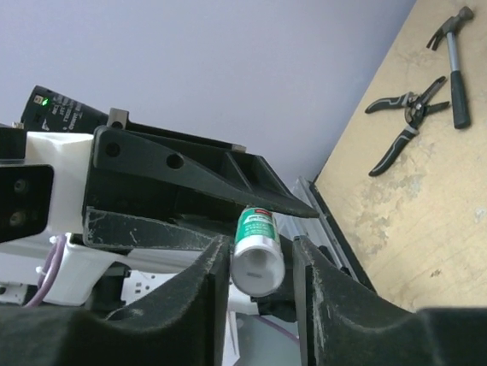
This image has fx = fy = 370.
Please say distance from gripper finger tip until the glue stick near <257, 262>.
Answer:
9 millimeters
